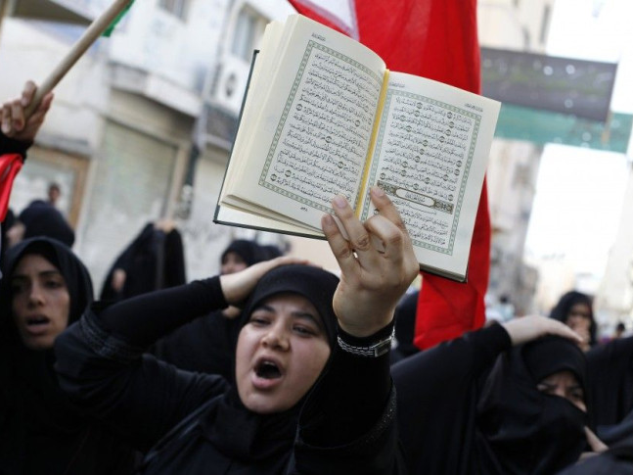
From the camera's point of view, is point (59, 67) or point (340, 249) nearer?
point (340, 249)

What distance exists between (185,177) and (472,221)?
46.8 feet

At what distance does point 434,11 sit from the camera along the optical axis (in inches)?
104

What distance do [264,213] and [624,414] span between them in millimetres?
2972

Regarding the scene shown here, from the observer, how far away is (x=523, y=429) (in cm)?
303

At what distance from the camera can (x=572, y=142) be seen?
12092 mm

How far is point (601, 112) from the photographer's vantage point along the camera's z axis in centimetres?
1022

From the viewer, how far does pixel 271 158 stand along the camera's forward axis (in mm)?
1615

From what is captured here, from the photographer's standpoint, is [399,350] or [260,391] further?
[399,350]

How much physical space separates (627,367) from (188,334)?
79.7 inches

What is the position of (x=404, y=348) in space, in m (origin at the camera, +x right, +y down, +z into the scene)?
(0.46, 0.57, 4.70)

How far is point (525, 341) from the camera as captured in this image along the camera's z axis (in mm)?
3102

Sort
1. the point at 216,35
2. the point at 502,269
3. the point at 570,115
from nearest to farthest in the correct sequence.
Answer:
the point at 570,115, the point at 216,35, the point at 502,269

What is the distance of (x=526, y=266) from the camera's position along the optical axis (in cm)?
5481

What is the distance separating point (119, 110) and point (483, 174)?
41.3 feet

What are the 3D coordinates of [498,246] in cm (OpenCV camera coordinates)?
(774, 37, 3860)

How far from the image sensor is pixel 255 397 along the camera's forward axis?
8.25ft

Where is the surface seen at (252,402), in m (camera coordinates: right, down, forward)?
(-0.18, 0.45, 2.51)

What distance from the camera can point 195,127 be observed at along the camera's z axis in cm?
1562

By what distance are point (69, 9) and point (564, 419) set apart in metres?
8.07

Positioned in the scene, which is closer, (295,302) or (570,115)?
(295,302)

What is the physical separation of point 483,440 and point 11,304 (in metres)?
1.70

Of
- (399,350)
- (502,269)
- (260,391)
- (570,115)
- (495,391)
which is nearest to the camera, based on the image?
(260,391)
